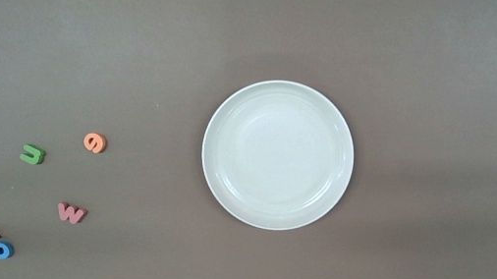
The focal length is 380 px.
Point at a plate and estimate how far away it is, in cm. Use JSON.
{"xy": [277, 146], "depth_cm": 51.4}
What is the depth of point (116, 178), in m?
0.53
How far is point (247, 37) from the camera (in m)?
0.49
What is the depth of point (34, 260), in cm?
55.6
